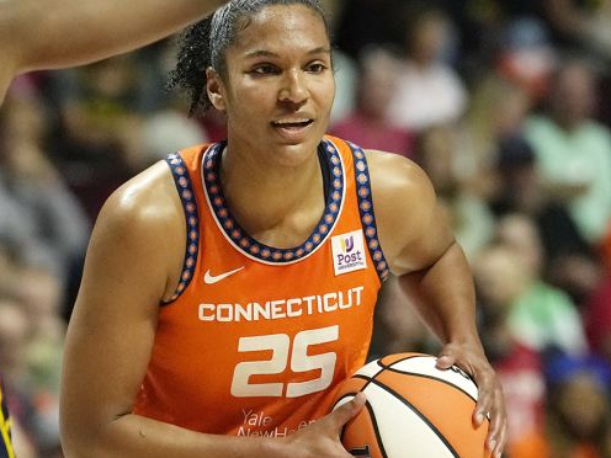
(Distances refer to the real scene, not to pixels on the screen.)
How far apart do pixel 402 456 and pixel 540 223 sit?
12.6 m

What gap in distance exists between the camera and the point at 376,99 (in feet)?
62.7

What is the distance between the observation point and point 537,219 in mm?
19614

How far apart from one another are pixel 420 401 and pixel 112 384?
2.03 feet

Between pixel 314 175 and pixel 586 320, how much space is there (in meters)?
11.3

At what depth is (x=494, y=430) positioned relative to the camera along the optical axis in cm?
738

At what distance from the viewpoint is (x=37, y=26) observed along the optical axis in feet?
19.5

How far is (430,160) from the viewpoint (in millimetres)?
18590

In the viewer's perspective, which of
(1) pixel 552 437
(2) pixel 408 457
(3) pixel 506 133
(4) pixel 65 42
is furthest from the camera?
(3) pixel 506 133

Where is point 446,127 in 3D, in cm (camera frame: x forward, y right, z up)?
(1894, 70, 50)

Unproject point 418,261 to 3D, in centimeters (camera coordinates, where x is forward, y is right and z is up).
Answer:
(812, 24, -7)

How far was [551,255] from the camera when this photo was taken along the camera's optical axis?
19.5m

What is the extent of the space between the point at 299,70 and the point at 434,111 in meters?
12.7

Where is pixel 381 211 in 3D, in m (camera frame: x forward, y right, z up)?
(7.89, 0.16, 0.04)

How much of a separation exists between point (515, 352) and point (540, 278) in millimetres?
1970

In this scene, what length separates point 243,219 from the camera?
7.69m

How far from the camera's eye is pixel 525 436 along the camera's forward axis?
16.5m

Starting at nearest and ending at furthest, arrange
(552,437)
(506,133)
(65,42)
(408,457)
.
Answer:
(65,42)
(408,457)
(552,437)
(506,133)

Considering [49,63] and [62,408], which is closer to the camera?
[49,63]

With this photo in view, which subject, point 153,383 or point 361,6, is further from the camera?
point 361,6

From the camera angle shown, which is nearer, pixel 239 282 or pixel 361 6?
pixel 239 282

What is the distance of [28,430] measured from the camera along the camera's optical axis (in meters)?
14.5

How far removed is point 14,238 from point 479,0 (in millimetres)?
6259
